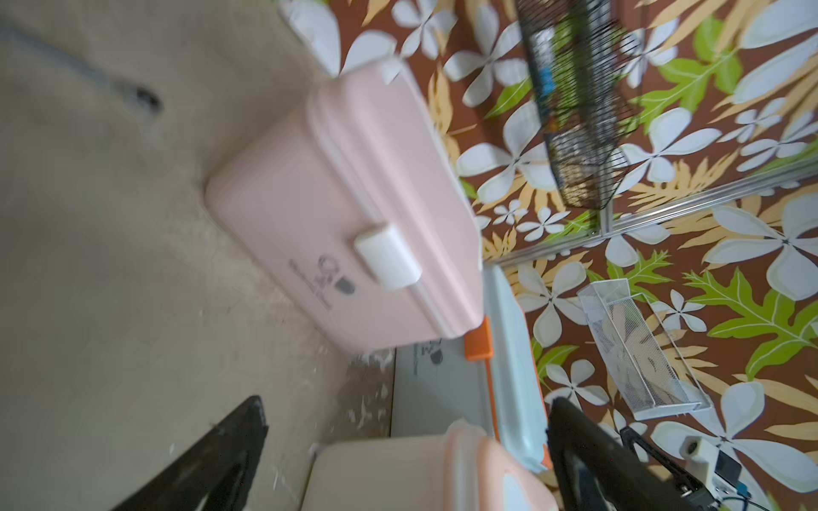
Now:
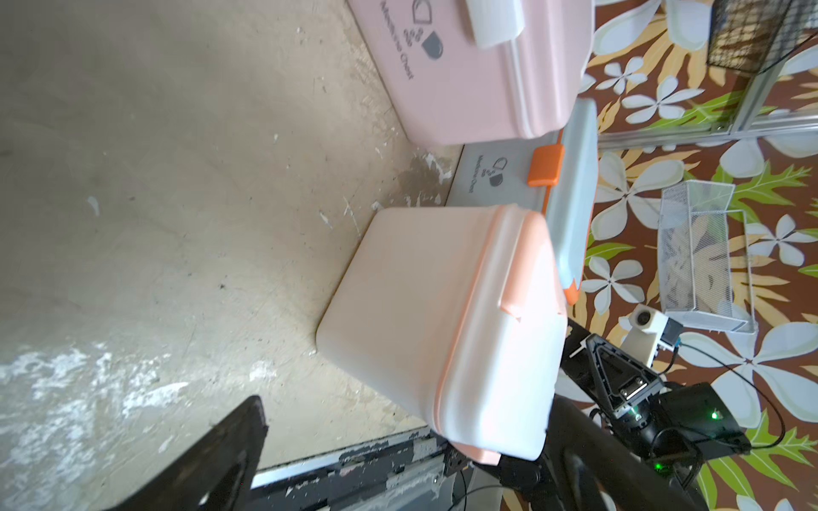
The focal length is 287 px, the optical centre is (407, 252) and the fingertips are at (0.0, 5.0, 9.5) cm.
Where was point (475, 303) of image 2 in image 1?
out of view
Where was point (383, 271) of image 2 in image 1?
out of view
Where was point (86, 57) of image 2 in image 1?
out of view
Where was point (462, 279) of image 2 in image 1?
out of view
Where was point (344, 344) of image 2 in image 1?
out of view
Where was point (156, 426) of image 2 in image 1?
out of view
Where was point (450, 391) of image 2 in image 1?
out of view
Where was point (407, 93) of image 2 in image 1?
[329, 319]
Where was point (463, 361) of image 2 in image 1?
out of view
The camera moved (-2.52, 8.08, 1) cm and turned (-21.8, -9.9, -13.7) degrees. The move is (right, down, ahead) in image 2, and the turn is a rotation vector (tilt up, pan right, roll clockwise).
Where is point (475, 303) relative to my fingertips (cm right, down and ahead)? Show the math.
In image 1: out of view, so can't triangulate
Depth by eye ≈ 18.5 cm
Right of the camera ≈ 4.4 cm
Down from the camera ≈ 3.1 cm
Offset = (right, down, depth) - fingertips = (4.4, 3.1, 18.5) - (0.0, 5.0, 9.5) = (4.4, -1.9, 9.0) cm
If I closed now, would that point be between the fingertips? no
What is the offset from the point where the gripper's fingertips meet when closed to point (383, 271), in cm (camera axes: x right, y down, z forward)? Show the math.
In image 1: out of view, so can't triangulate
Depth by eye ≈ 23.8 cm
Right of the camera = (x - centre x) × depth / focal length = (383 - 407) × 23.8 / 287 = -2.0 cm
Down from the camera = (y - centre y) × depth / focal length = (271 - 252) × 23.8 / 287 = 1.6 cm
Offset = (right, down, depth) - fingertips = (-2.0, 1.6, 23.8) - (0.0, 5.0, 9.5) = (-2.0, -3.4, 14.3) cm
If I closed now, would that point be between the fingertips? no
